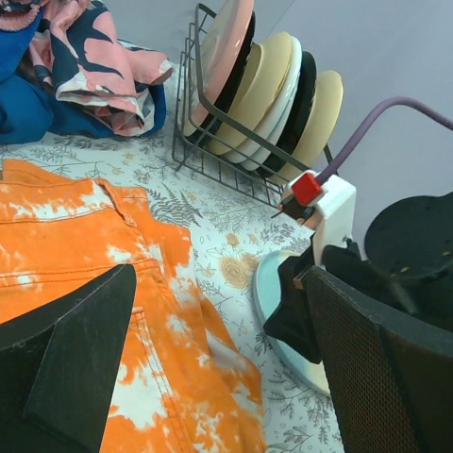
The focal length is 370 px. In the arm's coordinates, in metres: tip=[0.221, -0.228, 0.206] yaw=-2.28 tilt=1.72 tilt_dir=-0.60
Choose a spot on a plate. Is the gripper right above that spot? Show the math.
Plate: at (222, 42)
Spot straight below the gripper: (72, 410)
Offset right in the picture ≈ 0.001 m
Offset up in the picture ≈ 0.386 m
Picture right, in the arm's axes = (cos(yaw), sin(yaw)) = (cos(-2.28), sin(-2.28)) = (-0.651, -0.759)
Picture up, in the arm's axes = (-sin(yaw), cos(yaw)) = (0.759, -0.651)
Move = offset right × picture right + offset up × picture up = 0.001 × (-0.651, -0.759) + 0.386 × (0.759, -0.651) = (0.292, -0.252) m
Goal = tip + move = (0.221, -0.228) + (0.292, -0.252) = (0.513, -0.480) m
Distance to move = √(0.292² + (-0.252)²) = 0.386 m
Lined up (within 0.02 m)? 0.386 ≥ 0.02, so no
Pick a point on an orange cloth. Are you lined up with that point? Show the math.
Orange cloth: at (14, 243)
Spot straight below the gripper: (72, 410)
Offset right in the picture ≈ -0.079 m
Offset up in the picture ≈ 0.093 m
Picture right, in the arm's axes = (cos(yaw), sin(yaw)) = (cos(-2.28), sin(-2.28)) = (-0.651, -0.759)
Picture up, in the arm's axes = (-sin(yaw), cos(yaw)) = (0.759, -0.651)
Move = offset right × picture right + offset up × picture up = -0.079 × (-0.651, -0.759) + 0.093 × (0.759, -0.651) = (0.122, -0.001) m
Goal = tip + move = (0.221, -0.228) + (0.122, -0.001) = (0.343, -0.229) m
Distance to move = √(0.122² + (-0.001)²) = 0.122 m
Lined up (within 0.02 m)? 0.122 ≥ 0.02, so no
